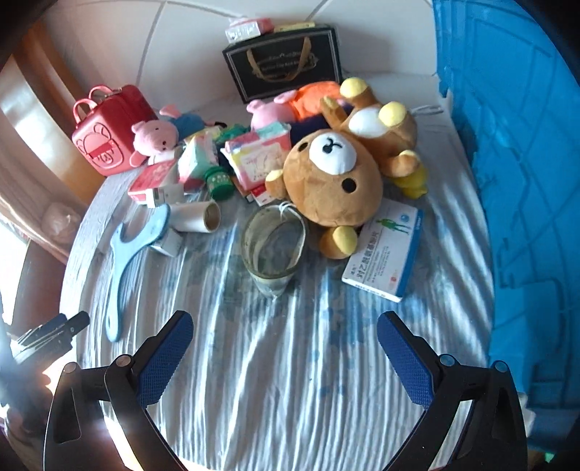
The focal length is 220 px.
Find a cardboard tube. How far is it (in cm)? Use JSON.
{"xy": [196, 216], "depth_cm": 28.9}
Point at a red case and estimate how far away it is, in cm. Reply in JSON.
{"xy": [107, 144], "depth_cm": 39.3}
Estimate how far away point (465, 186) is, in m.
0.243
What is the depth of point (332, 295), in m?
0.235
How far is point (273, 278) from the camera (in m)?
0.217
